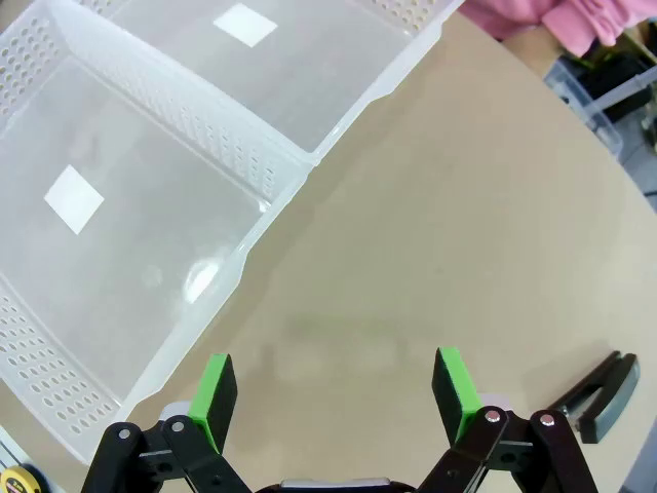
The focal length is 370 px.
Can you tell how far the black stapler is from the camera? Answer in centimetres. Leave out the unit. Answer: 24.5
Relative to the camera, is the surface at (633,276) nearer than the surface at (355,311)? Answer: no
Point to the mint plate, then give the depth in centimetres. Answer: can't see any mint plate
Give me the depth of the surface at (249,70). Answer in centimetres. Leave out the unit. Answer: 27.7
